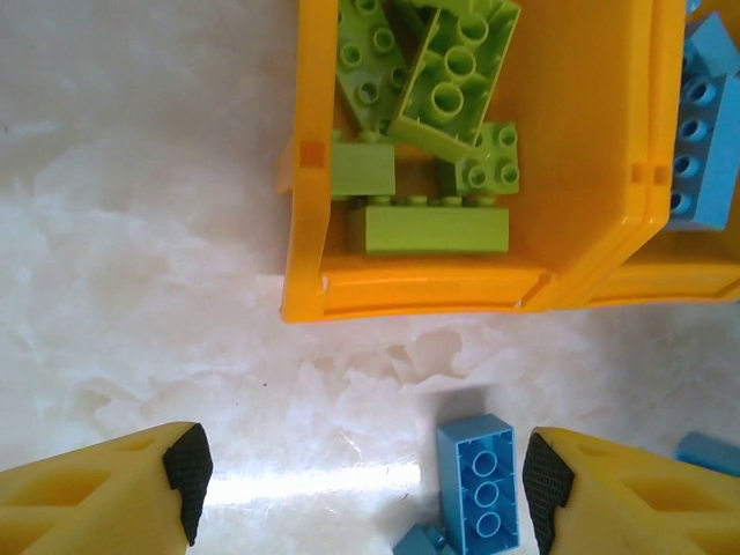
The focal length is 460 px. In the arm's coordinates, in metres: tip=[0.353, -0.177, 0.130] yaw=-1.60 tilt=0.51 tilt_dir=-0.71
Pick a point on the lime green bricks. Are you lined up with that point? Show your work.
Lime green bricks: at (451, 81)
Going straight down, the gripper lands at: (279, 340)
Gap right in the image ≈ 0.060 m
Gap up in the image ≈ 0.106 m
Image right, in the arm's axes = (cos(yaw), sin(yaw)) = (cos(-1.60), sin(-1.60)) = (-0.029, -1.000)
Image up, in the arm's axes = (-sin(yaw), cos(yaw)) = (1.000, -0.029)
Move = gap right × image right + gap up × image up = 0.060 × (-0.029, -1.000) + 0.106 × (1.000, -0.029) = (0.104, -0.063) m
New position = tip + move = (0.353, -0.177) + (0.104, -0.063) = (0.457, -0.240) m
Distance to move = √(0.104² + (-0.063)²) = 0.122 m
Lined up (within 0.02 m)? 0.122 ≥ 0.02, so no
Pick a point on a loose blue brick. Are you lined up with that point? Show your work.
Loose blue brick: at (476, 486)
Going straight down, the gripper lands at: (279, 340)
Gap right in the image ≈ 0.089 m
Gap up in the image ≈ -0.071 m
Image right, in the arm's axes = (cos(yaw), sin(yaw)) = (cos(-1.60), sin(-1.60)) = (-0.029, -1.000)
Image up, in the arm's axes = (-sin(yaw), cos(yaw)) = (1.000, -0.029)
Move = gap right × image right + gap up × image up = 0.089 × (-0.029, -1.000) + (-0.071) × (1.000, -0.029) = (-0.074, -0.087) m
New position = tip + move = (0.353, -0.177) + (-0.074, -0.087) = (0.279, -0.264) m
Distance to move = √((-0.074)² + (-0.087)²) = 0.114 m
Lined up (within 0.02 m)? 0.114 ≥ 0.02, so no
